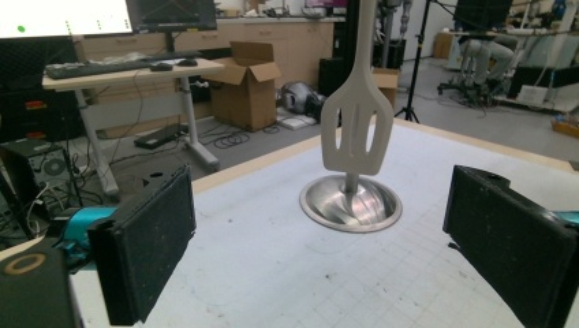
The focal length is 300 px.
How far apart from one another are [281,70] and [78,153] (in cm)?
196.2

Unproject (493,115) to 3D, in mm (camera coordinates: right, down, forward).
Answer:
(1993, -471, 2872)

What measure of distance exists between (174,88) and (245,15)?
4.157 ft

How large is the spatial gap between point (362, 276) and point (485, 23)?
12.616ft

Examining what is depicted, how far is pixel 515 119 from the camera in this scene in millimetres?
2760

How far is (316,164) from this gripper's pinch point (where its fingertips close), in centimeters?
44.2

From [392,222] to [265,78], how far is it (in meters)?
2.000

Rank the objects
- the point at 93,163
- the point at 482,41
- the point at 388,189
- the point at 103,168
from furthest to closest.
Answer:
the point at 482,41, the point at 93,163, the point at 103,168, the point at 388,189

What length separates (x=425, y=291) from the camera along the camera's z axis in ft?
0.977

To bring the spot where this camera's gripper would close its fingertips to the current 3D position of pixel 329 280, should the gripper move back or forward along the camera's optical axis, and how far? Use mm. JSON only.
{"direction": "forward", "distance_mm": 198}

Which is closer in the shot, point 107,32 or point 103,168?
point 107,32

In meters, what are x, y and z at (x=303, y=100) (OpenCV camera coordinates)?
(0.127, -0.565, 2.650)

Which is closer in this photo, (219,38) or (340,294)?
(340,294)

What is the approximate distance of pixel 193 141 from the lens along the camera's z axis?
6.625 ft

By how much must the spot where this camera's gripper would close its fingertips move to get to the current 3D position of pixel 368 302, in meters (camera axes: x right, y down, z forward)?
(0.067, 0.127, 0.173)

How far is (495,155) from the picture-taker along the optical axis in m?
0.591

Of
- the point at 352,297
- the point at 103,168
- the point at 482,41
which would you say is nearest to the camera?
the point at 352,297

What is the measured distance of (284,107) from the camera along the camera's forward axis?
2.737 meters

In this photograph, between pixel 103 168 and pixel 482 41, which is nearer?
pixel 103 168

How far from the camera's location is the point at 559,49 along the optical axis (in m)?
3.015

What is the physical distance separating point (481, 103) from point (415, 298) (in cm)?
361.5

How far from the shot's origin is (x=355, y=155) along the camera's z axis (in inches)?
15.37

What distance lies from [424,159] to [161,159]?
5.876 ft

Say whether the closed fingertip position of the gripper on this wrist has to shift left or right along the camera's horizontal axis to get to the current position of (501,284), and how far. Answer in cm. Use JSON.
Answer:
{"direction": "right", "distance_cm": 4.0}

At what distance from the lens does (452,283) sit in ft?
1.003

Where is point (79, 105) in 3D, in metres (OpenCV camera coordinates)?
(-1.127, -0.311, 1.580)

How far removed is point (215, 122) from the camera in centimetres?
263.0
